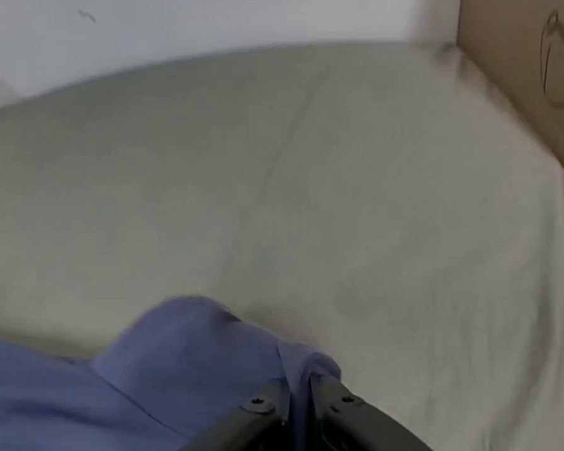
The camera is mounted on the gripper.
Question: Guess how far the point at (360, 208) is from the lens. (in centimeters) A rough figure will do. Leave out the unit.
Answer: 35

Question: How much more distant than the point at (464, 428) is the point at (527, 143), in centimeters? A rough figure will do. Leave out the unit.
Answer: 21

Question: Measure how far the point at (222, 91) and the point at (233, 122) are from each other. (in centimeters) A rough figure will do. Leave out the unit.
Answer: 14

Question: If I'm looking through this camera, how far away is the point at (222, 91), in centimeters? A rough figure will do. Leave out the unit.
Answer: 62

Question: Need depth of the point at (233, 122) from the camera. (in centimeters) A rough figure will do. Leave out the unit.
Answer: 52

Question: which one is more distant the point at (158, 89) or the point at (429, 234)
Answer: point at (158, 89)

